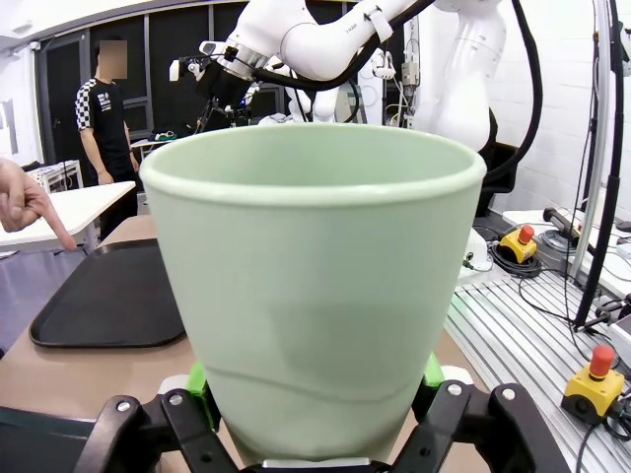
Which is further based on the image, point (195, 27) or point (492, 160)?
point (195, 27)

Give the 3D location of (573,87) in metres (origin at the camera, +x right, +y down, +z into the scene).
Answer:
(1.998, -1.200, 2.053)

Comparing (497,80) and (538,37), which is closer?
(538,37)

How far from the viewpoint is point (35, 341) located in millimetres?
363

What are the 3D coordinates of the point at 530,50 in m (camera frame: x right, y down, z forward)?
(0.433, -0.384, 0.549)

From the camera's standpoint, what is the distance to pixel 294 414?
0.080 m

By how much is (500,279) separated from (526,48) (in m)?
0.536

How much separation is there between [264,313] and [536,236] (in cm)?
103.6

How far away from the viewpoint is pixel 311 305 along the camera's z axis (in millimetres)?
63

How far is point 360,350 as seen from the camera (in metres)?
0.071

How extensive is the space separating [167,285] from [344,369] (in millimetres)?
514

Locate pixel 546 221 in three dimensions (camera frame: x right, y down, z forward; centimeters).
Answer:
(70.5, -6.5, 92.7)

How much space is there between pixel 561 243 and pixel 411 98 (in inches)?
162.47

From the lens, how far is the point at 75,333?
15.75 inches

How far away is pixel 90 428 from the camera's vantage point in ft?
0.837

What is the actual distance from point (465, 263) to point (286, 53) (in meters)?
0.584

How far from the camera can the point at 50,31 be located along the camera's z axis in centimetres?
324.0

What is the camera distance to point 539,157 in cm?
262.9

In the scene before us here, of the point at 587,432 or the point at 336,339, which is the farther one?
the point at 587,432

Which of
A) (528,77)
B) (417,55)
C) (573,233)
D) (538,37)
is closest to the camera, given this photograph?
(573,233)

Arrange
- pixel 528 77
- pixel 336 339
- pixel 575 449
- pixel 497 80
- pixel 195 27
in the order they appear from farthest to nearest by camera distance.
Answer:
1. pixel 195 27
2. pixel 497 80
3. pixel 528 77
4. pixel 575 449
5. pixel 336 339

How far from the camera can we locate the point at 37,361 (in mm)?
342

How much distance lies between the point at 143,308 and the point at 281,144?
1.418ft
